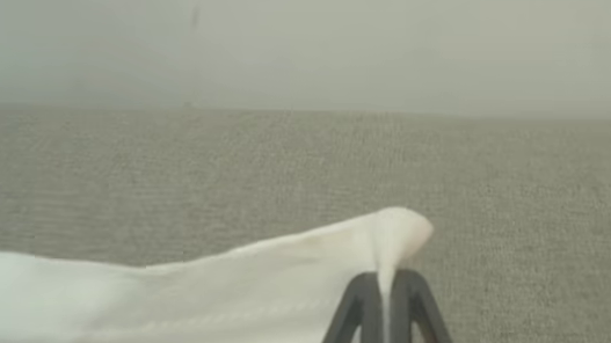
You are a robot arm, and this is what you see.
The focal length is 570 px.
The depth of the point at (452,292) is 0.214m.
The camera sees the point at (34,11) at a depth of 0.528m.
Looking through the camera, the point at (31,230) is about 0.282m away.
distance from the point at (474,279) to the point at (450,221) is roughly 0.040m
